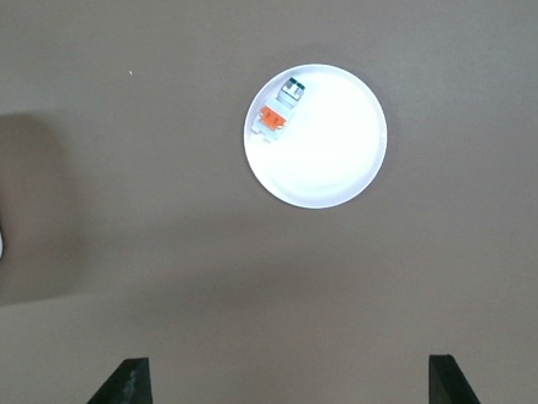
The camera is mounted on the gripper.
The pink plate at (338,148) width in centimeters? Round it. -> 19
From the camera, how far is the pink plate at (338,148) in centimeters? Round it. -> 62
